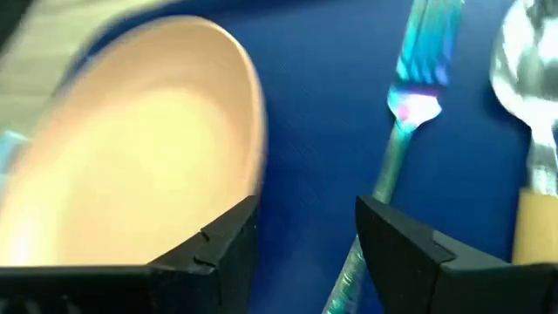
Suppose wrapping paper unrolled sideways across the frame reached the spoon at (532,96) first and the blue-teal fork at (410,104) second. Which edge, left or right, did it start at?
Right.
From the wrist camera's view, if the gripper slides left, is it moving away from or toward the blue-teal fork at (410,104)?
Away from.
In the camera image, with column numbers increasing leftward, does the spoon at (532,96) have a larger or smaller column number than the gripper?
Smaller.
